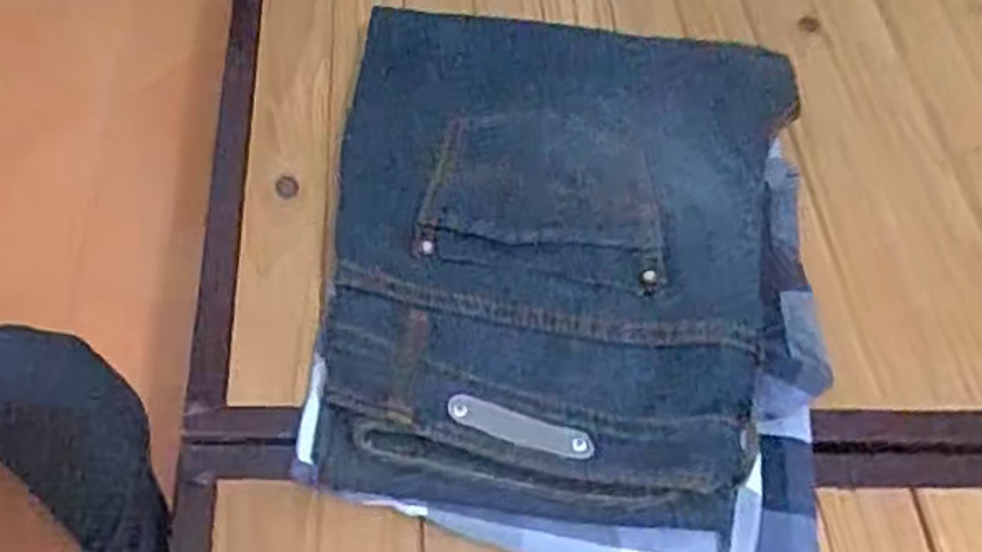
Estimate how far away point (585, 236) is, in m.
0.521
